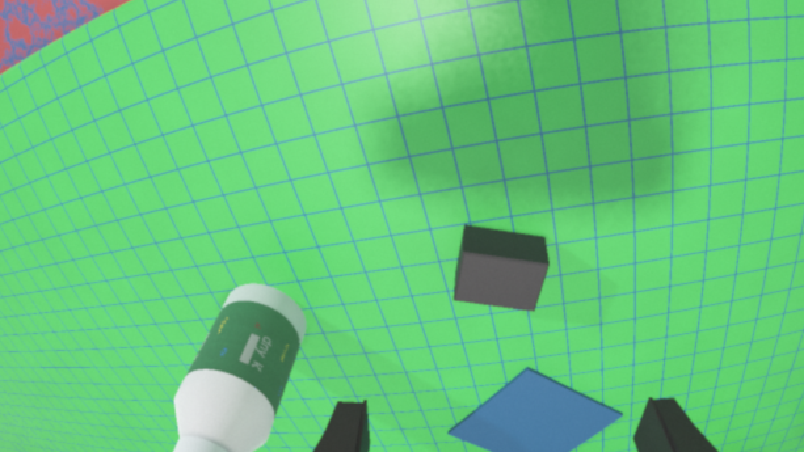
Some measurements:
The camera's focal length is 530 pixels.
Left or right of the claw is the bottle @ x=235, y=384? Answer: Left
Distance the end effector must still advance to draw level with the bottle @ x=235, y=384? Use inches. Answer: 3 inches
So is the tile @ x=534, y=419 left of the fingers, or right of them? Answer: Right
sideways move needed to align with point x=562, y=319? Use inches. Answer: Right by 2 inches
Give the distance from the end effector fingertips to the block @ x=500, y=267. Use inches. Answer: 5 inches
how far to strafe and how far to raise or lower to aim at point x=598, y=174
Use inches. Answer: Right by 2 inches, up by 1 inch
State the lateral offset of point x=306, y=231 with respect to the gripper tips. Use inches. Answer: Left by 3 inches
